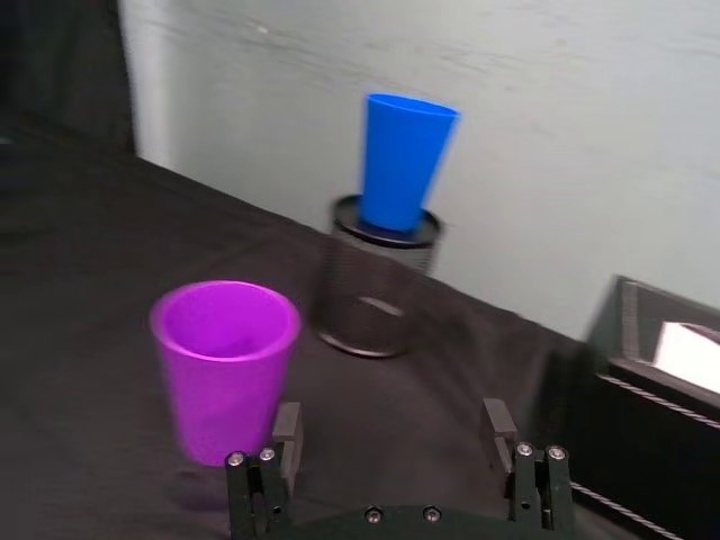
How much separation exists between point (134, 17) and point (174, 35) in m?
0.11

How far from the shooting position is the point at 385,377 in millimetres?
318

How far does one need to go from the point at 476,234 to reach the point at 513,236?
58 millimetres

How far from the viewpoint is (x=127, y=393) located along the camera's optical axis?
262 mm

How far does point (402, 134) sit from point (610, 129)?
1.479 feet

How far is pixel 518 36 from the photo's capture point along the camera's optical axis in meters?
0.59

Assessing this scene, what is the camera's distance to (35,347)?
0.913ft

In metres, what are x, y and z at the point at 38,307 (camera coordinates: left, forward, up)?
(0.228, 0.312, -0.026)

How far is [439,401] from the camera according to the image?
0.30 meters

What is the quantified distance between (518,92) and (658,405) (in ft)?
1.72

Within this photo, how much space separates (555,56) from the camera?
0.58 m

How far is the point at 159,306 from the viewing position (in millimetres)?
341

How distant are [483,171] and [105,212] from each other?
51.5cm

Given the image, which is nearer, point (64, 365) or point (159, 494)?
point (159, 494)

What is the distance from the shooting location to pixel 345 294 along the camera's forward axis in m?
0.32

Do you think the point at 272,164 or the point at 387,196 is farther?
the point at 272,164

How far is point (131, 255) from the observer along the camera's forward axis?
1.298ft

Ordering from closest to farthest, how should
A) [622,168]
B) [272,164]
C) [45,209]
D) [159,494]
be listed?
[159,494], [45,209], [622,168], [272,164]

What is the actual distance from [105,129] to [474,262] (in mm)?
742

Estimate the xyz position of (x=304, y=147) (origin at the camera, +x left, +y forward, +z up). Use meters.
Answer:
(0.100, 0.816, 0.226)

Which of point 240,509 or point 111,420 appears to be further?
point 111,420

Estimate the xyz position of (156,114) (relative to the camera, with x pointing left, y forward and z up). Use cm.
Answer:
(43.4, 94.6, 33.7)

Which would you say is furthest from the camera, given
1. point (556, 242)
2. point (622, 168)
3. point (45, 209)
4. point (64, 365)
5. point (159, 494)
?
point (556, 242)
